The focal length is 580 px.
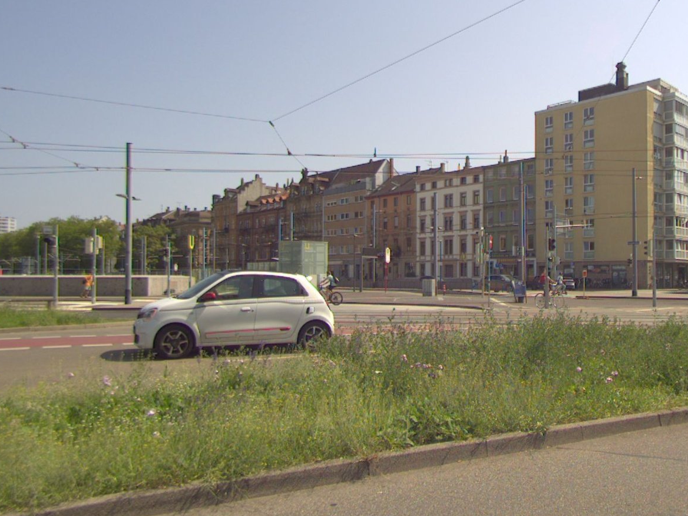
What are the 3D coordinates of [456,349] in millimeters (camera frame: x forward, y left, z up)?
(6957, -1372, -1072)

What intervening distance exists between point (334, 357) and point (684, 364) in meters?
4.21

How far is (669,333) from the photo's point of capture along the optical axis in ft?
27.8

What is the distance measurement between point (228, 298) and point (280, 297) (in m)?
0.92

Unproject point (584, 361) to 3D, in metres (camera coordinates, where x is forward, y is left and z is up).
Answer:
(6.46, -2.82, -1.17)

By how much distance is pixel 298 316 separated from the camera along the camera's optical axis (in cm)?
1133

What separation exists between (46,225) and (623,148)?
60.5m

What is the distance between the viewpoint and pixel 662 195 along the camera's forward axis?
65.8 m

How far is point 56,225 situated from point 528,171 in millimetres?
62068

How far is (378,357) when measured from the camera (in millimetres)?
7582

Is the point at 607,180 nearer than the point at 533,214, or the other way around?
the point at 607,180

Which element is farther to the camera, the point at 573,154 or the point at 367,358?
the point at 573,154

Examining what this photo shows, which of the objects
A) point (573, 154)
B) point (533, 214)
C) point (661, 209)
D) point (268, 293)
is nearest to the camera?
point (268, 293)

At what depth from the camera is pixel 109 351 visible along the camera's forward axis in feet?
35.9

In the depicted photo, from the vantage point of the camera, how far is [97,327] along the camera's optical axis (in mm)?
14897

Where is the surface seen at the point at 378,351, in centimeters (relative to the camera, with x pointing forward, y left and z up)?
(753, -46, -117)

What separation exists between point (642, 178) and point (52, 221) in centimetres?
5960

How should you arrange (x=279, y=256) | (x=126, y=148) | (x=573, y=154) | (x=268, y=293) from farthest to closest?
1. (x=573, y=154)
2. (x=279, y=256)
3. (x=126, y=148)
4. (x=268, y=293)

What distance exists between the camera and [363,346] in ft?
24.8

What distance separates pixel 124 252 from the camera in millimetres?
28344

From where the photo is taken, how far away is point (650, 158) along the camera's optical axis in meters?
64.2

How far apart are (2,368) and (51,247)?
19.4 metres

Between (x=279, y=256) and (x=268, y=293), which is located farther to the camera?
(x=279, y=256)
